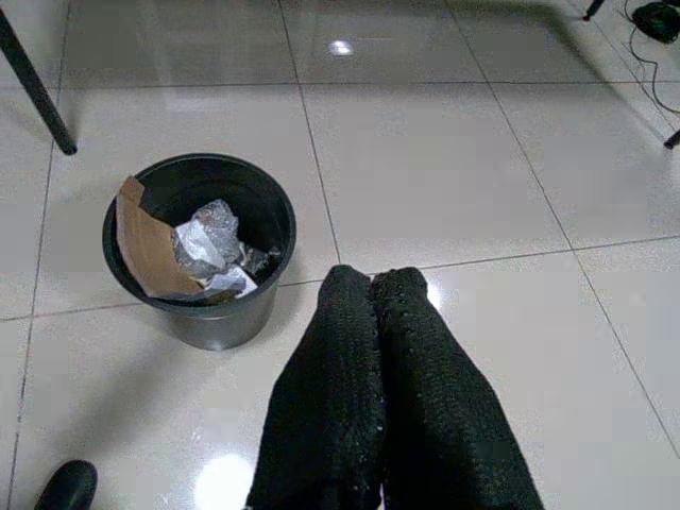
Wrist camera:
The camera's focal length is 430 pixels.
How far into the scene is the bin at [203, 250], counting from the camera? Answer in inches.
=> 27.1 in
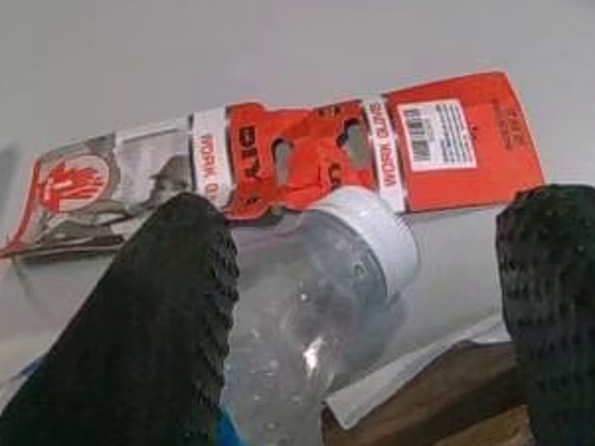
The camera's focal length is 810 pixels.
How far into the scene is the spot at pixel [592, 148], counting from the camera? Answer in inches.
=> 9.0 in
